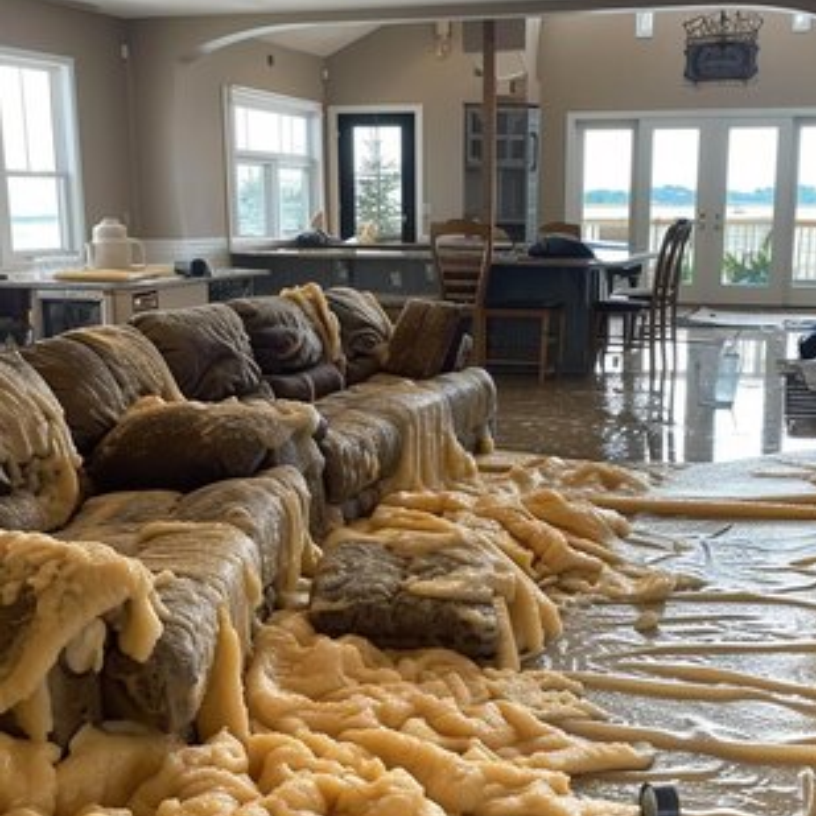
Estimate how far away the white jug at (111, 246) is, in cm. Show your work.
Opposite edges: (87, 248), (143, 248)
Real span ≈ 32.4 cm
Apparent span = 143 − 87 = 56 px
Focal length ≈ 1200 px
Depth = focal length × real span / apparent span = 1200 × 32.4 / 56 = 694.3 cm
